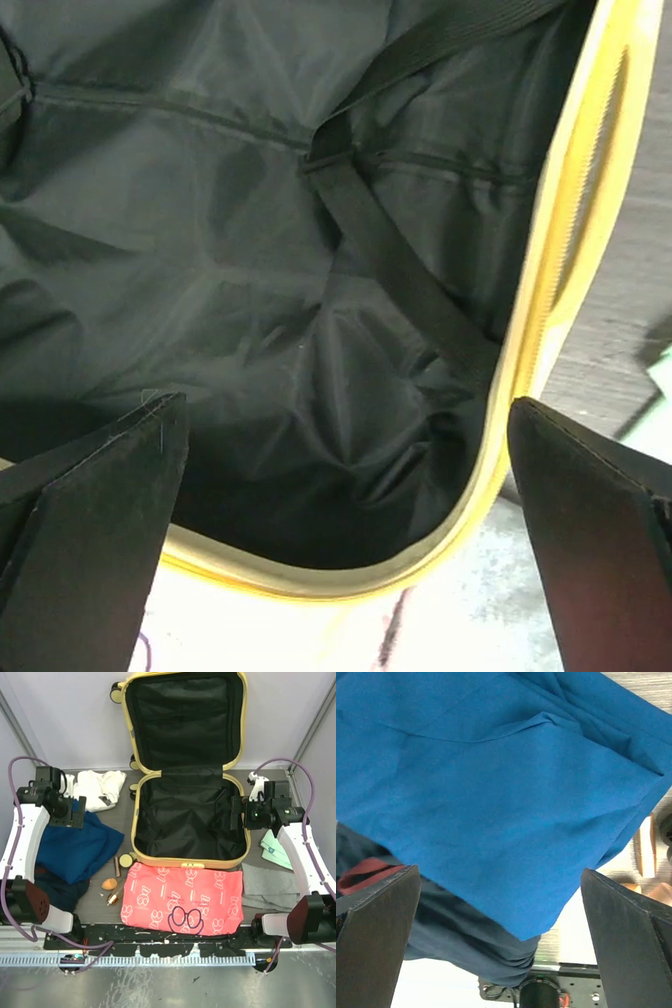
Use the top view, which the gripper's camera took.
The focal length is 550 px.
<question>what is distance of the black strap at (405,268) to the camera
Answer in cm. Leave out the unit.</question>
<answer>27.0</answer>
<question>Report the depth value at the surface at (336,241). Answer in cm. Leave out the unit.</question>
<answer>29.5</answer>
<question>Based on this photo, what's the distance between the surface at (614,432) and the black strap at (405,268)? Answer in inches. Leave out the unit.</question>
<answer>6.0</answer>
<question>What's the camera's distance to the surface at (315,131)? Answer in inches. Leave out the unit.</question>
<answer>11.6</answer>
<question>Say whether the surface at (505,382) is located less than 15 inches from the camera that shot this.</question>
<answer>yes</answer>
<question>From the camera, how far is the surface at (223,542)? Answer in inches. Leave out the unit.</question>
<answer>10.1</answer>
